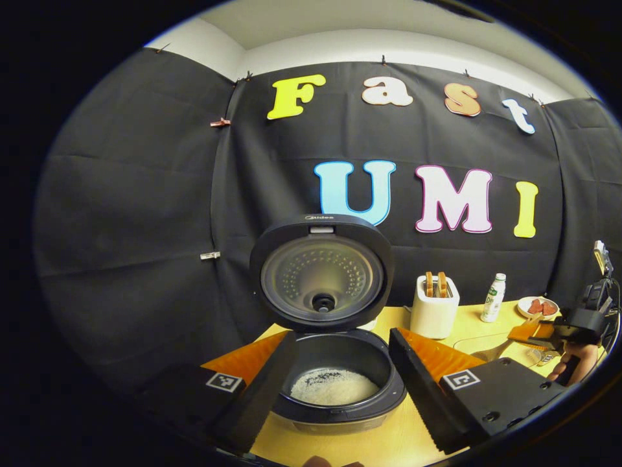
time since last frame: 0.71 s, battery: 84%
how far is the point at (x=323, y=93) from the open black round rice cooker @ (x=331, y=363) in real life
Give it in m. 1.159 m
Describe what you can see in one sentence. A black rice cooker with its lid up stands on a yellowish table near a white toaster holding bread, a bottle and a plate of food, with colourful letters spelling "Fast UMI" on a black curtain behind.
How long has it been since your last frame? It has been 0.71 s since my last frame.
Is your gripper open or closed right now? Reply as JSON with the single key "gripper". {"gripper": "open"}
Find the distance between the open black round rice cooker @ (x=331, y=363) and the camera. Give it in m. 0.362 m
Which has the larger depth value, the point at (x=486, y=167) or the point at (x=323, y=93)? the point at (x=323, y=93)
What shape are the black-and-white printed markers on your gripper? The printed markers are square.
